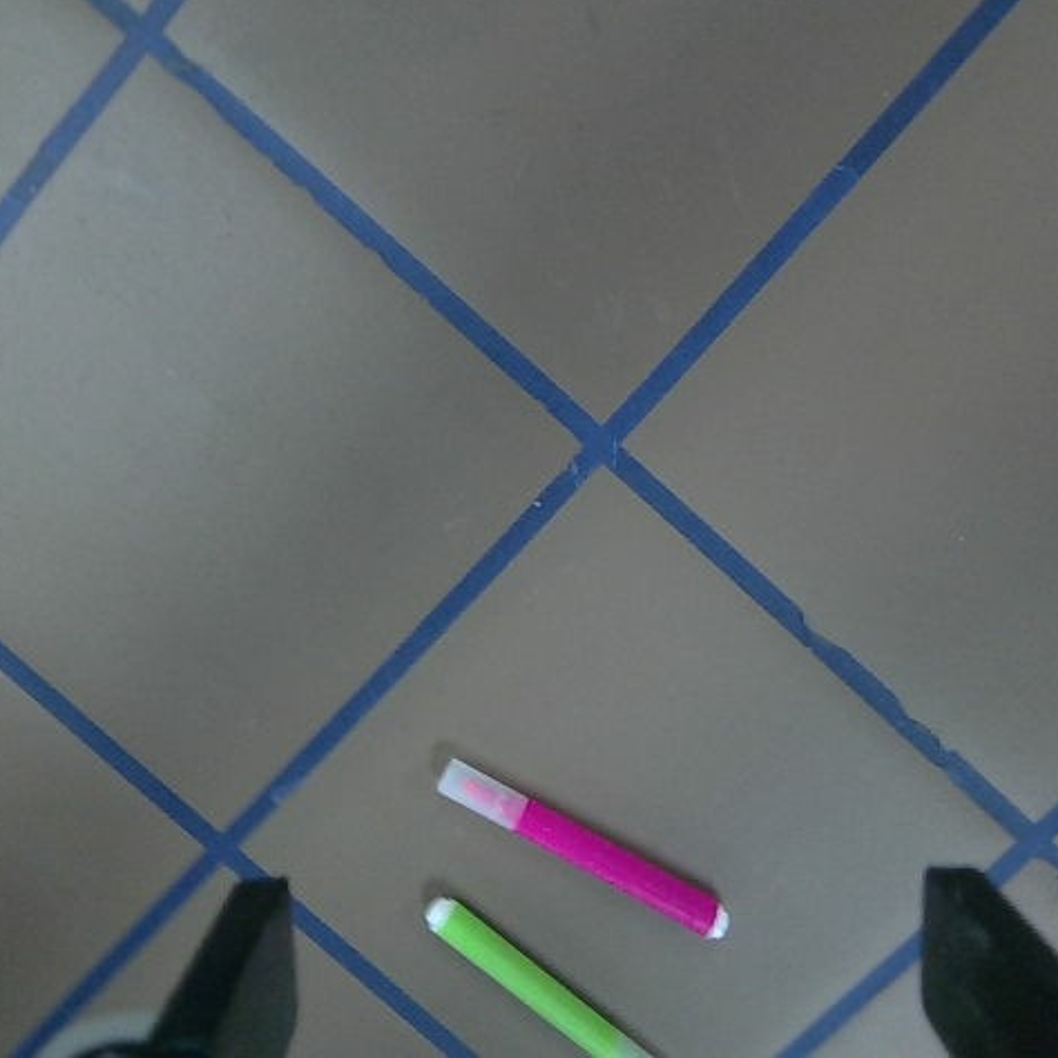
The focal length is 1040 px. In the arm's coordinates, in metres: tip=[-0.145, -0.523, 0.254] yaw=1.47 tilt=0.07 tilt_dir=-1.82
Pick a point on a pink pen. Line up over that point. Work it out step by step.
Pink pen: at (650, 885)
Going straight down, the gripper lands at: (600, 598)
Offset right in the image ~ 0.019 m
Offset up in the image ~ -0.118 m
Image right, in the arm's axes = (cos(yaw), sin(yaw)) = (cos(1.47), sin(1.47)) = (0.101, 0.995)
Image up, in the arm's axes = (-sin(yaw), cos(yaw)) = (-0.995, 0.101)
Move = offset right * image right + offset up * image up = 0.019 * (0.101, 0.995) + (-0.118) * (-0.995, 0.101) = (0.119, 0.007) m
Goal = tip + move = (-0.145, -0.523) + (0.119, 0.007) = (-0.026, -0.516) m
Length of the move = sqrt(0.119**2 + 0.007**2) = 0.119 m
Lined up before moving (within 0.02 m)? 0.119 >= 0.02, so no
